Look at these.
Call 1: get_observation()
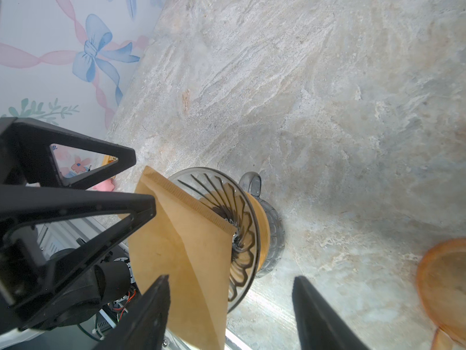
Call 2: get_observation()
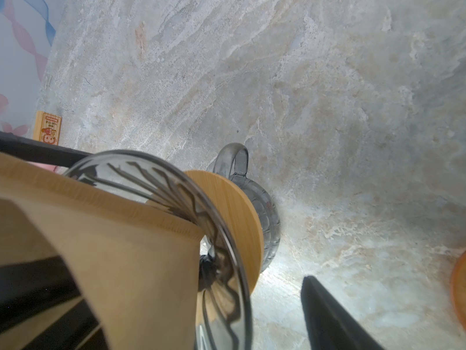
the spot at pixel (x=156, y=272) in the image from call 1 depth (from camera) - 0.134 metres
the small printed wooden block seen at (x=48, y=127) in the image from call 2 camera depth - 0.326 metres
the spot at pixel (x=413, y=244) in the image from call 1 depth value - 0.240 metres
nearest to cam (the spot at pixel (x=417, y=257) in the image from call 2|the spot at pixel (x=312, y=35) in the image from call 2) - the spot at pixel (x=417, y=257) in the image from call 2
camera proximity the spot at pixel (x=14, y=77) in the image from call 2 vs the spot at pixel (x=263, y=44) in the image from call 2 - the spot at pixel (x=263, y=44) in the image from call 2
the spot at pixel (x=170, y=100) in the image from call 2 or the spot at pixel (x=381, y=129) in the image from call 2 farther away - the spot at pixel (x=170, y=100) in the image from call 2
